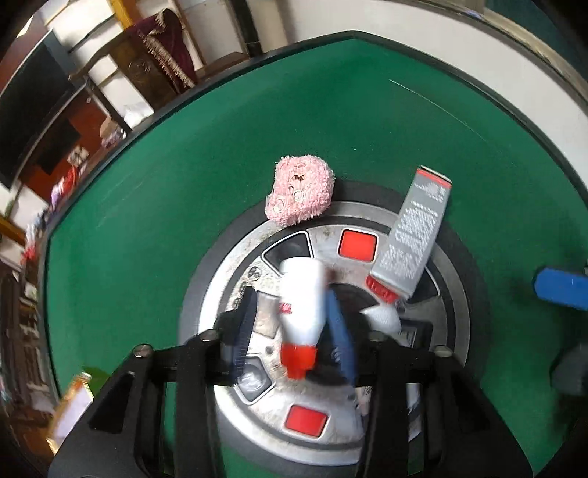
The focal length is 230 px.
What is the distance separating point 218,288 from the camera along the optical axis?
0.156 metres

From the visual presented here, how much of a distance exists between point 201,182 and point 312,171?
120mm

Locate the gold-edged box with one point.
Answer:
(70, 408)

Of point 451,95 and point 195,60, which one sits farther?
point 195,60

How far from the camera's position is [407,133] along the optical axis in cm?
18.8

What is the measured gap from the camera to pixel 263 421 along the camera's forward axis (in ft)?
0.364

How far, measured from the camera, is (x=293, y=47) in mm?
330

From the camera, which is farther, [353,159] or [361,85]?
[361,85]

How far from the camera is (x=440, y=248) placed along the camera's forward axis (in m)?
0.137

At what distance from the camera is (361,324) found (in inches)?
3.35

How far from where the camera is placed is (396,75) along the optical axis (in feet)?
0.796

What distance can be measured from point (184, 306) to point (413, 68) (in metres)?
0.445

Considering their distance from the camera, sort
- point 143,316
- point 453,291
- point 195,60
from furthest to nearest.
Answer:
point 195,60
point 143,316
point 453,291

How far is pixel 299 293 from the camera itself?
0.113m

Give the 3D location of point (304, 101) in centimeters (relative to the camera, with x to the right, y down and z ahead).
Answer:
(1.6, -16.6, 23.5)

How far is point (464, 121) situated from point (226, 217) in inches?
11.38

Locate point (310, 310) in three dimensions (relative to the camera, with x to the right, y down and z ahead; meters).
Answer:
(0.009, 0.035, 0.109)

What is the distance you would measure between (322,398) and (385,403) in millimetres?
83
